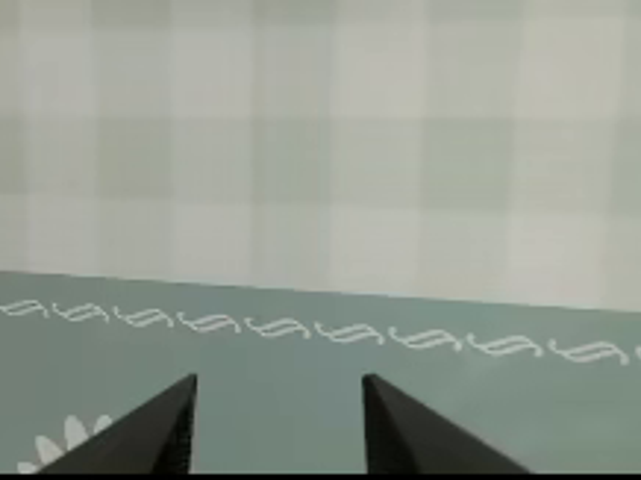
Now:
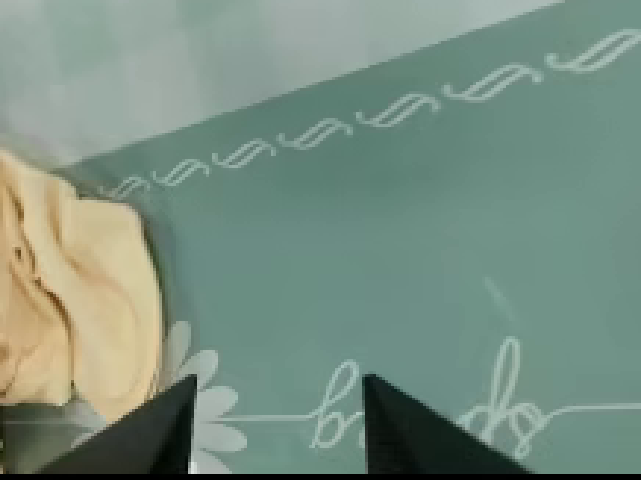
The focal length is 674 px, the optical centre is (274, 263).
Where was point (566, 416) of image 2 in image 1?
out of view
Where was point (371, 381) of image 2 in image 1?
on the gripper
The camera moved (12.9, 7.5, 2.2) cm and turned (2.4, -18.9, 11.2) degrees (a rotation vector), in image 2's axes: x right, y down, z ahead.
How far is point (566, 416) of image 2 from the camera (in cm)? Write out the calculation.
In image 1: out of view, so can't triangulate
Depth ≈ 23.5 cm
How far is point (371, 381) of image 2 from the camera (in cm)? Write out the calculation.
In image 1: it moves with the camera, so can't triangulate
Depth ≈ 19.0 cm
